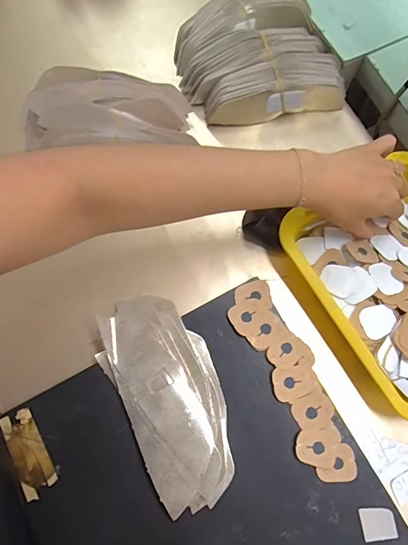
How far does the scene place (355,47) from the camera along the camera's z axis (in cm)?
48.4

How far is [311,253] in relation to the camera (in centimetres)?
43.4

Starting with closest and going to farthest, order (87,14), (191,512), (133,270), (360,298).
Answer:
(191,512), (360,298), (133,270), (87,14)

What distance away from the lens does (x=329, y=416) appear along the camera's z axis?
36.6 cm

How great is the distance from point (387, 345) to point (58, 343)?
1.140 ft

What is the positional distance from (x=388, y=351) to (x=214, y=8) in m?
0.452

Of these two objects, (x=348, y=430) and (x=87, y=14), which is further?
(x=87, y=14)

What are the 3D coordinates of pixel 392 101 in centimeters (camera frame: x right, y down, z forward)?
(23.4, -21.1, 46.8)

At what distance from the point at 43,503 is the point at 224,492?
16.9cm

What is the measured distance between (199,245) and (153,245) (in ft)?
0.175

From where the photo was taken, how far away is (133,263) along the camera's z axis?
44.4cm

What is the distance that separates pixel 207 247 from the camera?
452mm

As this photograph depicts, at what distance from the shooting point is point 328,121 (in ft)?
1.628

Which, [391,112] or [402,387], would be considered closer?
[402,387]

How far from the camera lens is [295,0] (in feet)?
1.555

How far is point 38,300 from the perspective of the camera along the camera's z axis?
0.416 m

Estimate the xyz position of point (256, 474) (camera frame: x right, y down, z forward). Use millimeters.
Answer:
(51, 195, 360)

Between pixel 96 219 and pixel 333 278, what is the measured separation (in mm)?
255

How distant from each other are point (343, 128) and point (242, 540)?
48.3 centimetres

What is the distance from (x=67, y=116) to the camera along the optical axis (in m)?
0.427

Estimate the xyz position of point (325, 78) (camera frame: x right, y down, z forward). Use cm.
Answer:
(14.6, -23.1, 45.8)

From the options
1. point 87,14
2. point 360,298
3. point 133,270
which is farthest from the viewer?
point 87,14

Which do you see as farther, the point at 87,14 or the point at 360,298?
the point at 87,14
